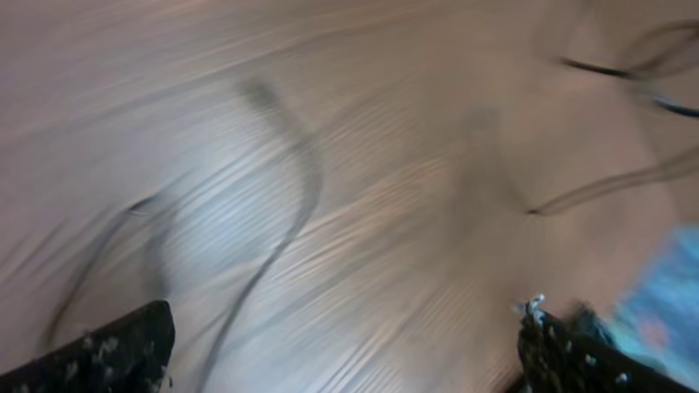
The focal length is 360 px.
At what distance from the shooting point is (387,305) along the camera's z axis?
1.555 ft

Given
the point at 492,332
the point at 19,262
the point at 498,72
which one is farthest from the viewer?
the point at 498,72

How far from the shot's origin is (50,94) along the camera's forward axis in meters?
0.353

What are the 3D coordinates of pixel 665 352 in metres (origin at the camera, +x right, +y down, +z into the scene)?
(0.890, 0.438, 0.995)

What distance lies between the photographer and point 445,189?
1.764 feet

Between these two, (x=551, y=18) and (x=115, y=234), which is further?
(x=551, y=18)

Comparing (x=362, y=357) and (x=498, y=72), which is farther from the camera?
(x=498, y=72)

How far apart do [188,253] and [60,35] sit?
0.260 metres

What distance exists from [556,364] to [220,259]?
1.225ft

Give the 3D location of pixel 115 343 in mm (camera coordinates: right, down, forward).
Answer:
(-48, 30, 72)

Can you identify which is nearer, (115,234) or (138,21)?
(115,234)

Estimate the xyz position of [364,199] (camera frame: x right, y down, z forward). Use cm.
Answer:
(1.8, 0.3, 48.0)

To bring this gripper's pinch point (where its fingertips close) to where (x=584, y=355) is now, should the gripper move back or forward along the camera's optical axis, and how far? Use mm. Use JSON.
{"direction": "back", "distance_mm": 25}

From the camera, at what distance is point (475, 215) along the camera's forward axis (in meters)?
0.555

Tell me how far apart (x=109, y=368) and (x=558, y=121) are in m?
0.763

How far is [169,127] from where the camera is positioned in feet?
1.291

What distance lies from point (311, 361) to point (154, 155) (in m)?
0.298

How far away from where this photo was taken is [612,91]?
752 mm

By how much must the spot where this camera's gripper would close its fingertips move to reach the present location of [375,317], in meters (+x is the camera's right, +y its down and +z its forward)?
(0.033, 0.124, 0.370)

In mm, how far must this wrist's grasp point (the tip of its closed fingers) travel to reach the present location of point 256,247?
339

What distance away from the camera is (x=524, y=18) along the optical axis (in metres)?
0.665

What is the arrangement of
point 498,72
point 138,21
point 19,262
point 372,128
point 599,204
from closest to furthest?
point 19,262, point 138,21, point 372,128, point 498,72, point 599,204

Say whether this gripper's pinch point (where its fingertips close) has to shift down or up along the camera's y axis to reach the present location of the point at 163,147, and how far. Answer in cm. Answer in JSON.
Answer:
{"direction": "up", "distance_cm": 8.8}

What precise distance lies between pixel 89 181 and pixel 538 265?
646 millimetres

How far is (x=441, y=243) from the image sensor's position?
0.522 meters

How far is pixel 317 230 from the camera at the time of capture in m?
0.448

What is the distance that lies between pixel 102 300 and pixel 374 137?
368 millimetres
